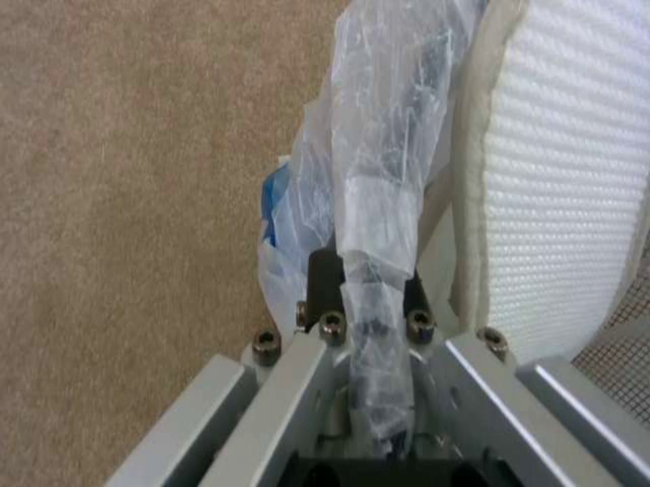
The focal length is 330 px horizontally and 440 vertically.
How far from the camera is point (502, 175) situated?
11.9 centimetres

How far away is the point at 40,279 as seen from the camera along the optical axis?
329mm

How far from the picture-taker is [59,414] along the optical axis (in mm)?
304

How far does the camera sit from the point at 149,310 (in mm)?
343

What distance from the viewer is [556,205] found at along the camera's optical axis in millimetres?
135

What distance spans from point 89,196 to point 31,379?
0.146 metres

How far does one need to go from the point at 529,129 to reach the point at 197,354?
0.325 m

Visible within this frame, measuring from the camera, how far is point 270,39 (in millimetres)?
462

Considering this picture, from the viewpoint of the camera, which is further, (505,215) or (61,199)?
(61,199)

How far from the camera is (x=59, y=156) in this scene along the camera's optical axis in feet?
1.193

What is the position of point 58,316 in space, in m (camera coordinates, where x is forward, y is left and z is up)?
(0.324, 0.264, -0.053)

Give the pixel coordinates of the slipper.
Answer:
(562,169)

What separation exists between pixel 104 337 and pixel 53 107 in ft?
0.708

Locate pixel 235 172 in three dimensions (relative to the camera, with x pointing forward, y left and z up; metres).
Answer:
(0.401, 0.108, 0.067)

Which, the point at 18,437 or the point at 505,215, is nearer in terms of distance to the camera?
the point at 505,215

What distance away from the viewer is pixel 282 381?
7.6 centimetres

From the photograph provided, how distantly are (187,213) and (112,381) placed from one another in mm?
149

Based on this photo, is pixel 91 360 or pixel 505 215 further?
pixel 91 360
